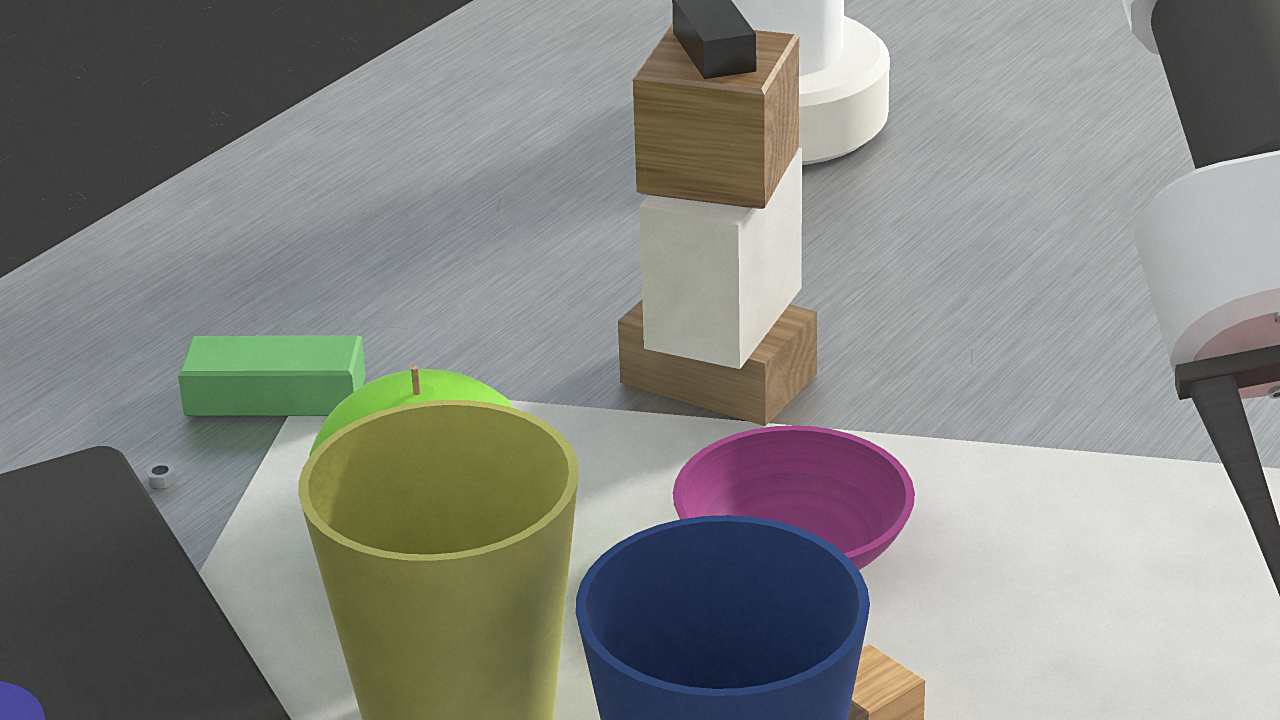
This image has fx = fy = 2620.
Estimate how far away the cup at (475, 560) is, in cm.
78.0
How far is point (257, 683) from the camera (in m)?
0.847
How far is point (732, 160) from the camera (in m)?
0.935
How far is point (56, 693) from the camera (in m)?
0.846
